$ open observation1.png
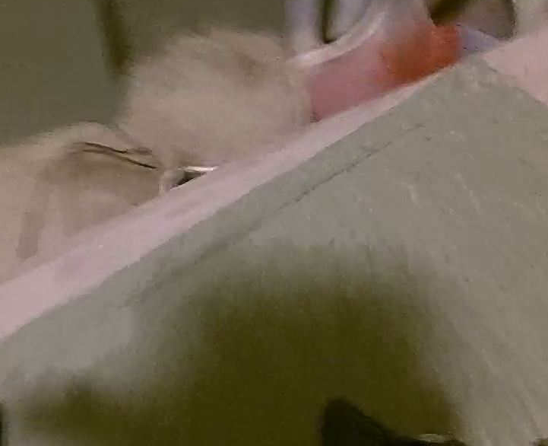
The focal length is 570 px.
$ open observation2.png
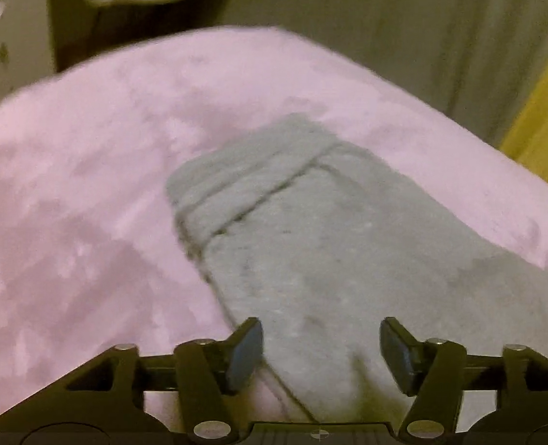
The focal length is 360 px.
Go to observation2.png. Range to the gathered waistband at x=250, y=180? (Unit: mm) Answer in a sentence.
Relative to the camera, the gathered waistband at x=250, y=180 sits at a depth of 225 millimetres.

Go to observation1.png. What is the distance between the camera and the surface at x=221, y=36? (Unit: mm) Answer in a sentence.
The camera sees the surface at x=221, y=36 at a depth of 877 millimetres.

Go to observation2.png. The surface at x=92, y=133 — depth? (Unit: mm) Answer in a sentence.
The image puts the surface at x=92, y=133 at a depth of 340 millimetres.

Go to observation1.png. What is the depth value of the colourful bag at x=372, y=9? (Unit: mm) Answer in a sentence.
The colourful bag at x=372, y=9 lies at roughly 614 millimetres from the camera.

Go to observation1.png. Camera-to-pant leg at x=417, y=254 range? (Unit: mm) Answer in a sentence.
From the lens, the pant leg at x=417, y=254 is about 226 millimetres away.

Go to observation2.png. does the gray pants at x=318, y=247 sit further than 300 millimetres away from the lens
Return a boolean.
False

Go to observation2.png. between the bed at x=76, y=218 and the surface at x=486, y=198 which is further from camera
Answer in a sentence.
Between the bed at x=76, y=218 and the surface at x=486, y=198, the more distant from the lens is the surface at x=486, y=198.

